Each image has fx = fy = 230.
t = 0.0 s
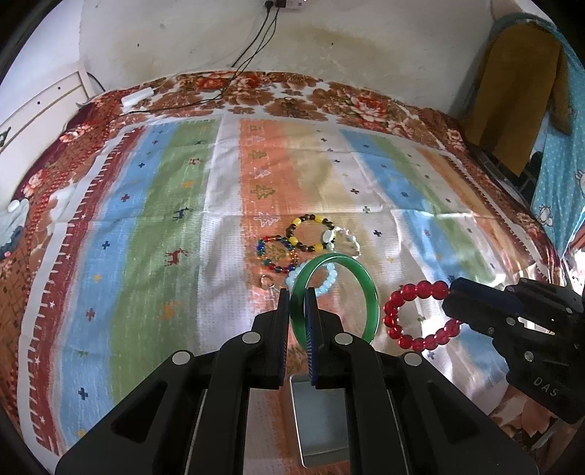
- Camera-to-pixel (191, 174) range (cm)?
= 40.5
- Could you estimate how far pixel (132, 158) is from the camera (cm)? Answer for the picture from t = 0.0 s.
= 41.2
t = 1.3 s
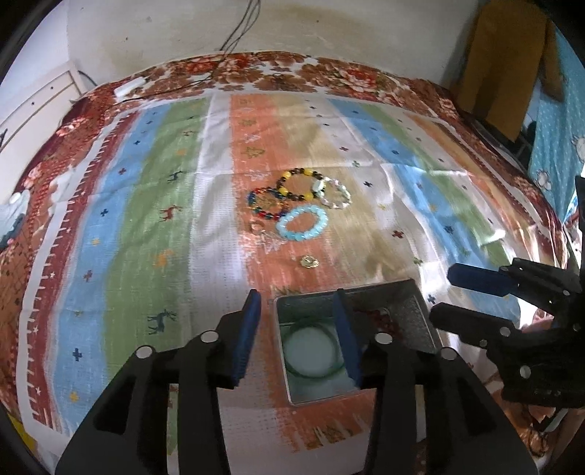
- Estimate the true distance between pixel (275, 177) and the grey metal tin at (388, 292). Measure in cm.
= 26.1
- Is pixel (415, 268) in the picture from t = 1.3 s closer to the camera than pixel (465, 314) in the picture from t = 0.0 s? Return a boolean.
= false
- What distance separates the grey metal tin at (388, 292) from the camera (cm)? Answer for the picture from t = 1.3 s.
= 20.9
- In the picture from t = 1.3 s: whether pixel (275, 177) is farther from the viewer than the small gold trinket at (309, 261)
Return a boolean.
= true
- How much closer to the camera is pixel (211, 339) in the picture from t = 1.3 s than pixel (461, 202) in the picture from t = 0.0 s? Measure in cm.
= 49.3
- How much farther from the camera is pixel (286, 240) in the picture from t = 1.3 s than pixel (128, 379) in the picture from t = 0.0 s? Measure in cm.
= 13.3
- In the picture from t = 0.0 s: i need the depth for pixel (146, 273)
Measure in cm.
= 25.9
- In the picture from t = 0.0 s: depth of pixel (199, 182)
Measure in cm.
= 39.4
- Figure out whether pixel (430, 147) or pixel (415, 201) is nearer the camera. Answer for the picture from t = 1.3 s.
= pixel (415, 201)
